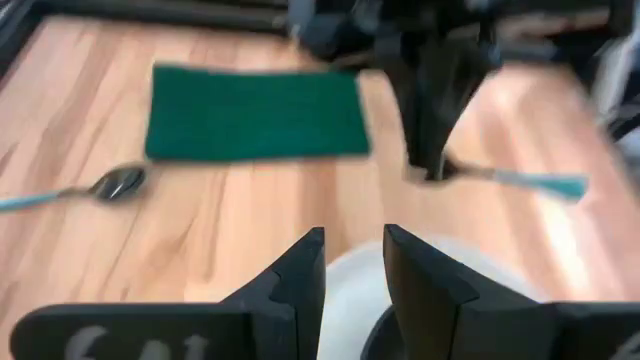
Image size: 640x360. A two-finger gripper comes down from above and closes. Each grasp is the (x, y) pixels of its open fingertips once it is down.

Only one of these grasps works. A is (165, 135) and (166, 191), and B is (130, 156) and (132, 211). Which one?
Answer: B

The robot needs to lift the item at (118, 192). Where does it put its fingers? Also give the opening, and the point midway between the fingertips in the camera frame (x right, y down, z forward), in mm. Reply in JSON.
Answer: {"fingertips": [[118, 217], [123, 156]], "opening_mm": 65, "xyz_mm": [-185, 2, 295]}

